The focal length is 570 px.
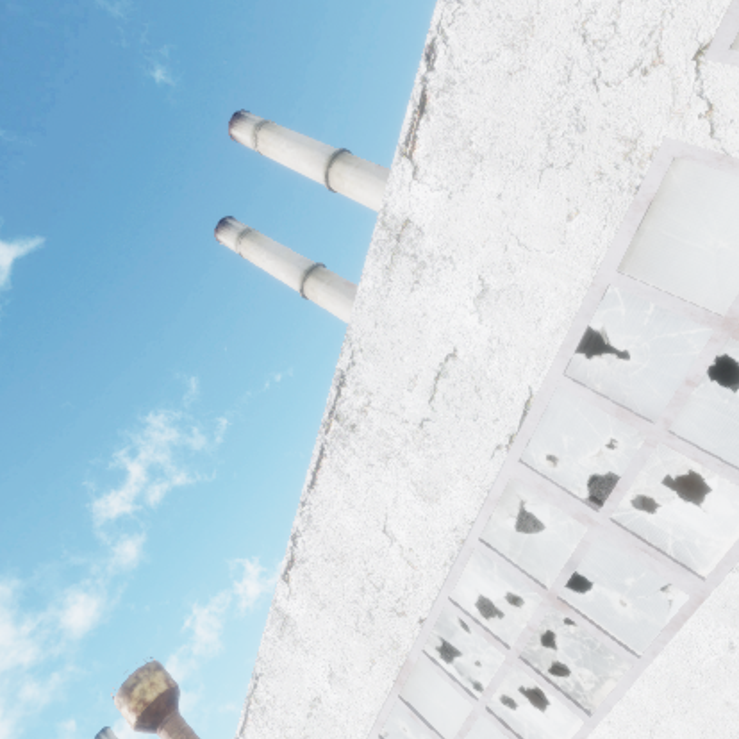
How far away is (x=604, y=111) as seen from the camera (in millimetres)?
5534

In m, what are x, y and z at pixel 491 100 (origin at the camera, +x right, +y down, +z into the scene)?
(1.31, -2.90, 6.14)

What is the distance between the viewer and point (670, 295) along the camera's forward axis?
568 centimetres

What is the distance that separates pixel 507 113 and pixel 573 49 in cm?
83

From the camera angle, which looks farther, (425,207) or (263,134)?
(263,134)

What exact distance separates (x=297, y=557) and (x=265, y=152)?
96.7 ft

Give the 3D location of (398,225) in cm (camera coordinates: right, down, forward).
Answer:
(37, -184, 726)

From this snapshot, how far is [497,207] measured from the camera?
21.1 feet

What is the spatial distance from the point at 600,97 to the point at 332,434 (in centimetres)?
579

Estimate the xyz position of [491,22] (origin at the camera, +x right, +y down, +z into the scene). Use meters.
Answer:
(1.27, -3.63, 5.91)

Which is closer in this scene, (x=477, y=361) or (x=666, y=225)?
(x=477, y=361)

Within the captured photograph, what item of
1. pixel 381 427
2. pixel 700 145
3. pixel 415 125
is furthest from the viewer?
pixel 381 427

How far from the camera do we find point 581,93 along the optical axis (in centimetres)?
561

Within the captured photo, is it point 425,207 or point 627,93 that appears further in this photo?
point 425,207

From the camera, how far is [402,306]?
7.57 metres

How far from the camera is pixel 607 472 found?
25669 millimetres

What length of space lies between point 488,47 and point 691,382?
404cm

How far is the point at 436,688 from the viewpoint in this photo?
23.0m

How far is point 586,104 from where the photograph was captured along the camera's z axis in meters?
5.61

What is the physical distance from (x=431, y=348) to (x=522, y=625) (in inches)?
537

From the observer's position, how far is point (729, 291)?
69.1 feet

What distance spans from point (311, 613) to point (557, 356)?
7.03 m

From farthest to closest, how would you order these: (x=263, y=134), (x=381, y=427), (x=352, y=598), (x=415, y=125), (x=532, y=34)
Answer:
(x=263, y=134) → (x=352, y=598) → (x=381, y=427) → (x=415, y=125) → (x=532, y=34)
